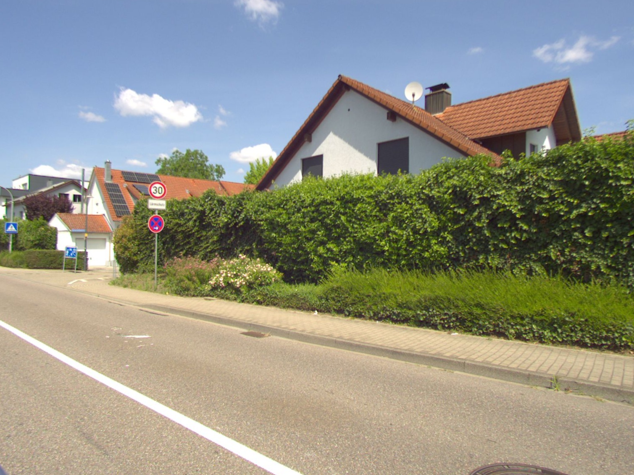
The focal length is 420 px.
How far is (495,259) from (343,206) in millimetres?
3455

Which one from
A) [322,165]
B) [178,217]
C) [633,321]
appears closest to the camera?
[633,321]

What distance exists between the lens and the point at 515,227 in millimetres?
7849

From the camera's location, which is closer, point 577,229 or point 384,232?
point 577,229

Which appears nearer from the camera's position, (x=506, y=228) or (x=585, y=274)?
(x=585, y=274)

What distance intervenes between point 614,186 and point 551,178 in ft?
3.06

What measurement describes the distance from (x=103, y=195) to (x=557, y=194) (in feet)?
114

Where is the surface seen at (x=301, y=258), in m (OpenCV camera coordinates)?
(-0.41, 0.52, 10.64)

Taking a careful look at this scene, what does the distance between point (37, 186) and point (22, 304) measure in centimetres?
7961

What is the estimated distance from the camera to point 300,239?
10.6m

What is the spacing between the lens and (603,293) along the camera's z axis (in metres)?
6.31

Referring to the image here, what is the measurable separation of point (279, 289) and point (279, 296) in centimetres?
56

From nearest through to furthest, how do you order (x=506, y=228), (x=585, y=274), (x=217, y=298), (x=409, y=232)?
(x=585, y=274), (x=506, y=228), (x=409, y=232), (x=217, y=298)

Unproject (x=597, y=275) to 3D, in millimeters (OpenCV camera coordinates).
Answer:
(4564, 592, 7046)

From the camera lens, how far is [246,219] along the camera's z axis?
40.9ft

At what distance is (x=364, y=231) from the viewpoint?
9397 millimetres

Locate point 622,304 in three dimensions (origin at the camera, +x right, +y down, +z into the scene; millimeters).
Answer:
(4454, 943, 6318)

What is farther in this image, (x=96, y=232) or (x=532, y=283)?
(x=96, y=232)

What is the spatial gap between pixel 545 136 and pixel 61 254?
28.2m

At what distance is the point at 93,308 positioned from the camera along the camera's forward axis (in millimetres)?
10593

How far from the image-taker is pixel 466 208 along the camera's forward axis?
825 cm

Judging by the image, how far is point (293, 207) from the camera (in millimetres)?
10758

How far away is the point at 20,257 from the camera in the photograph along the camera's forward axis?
2843 centimetres
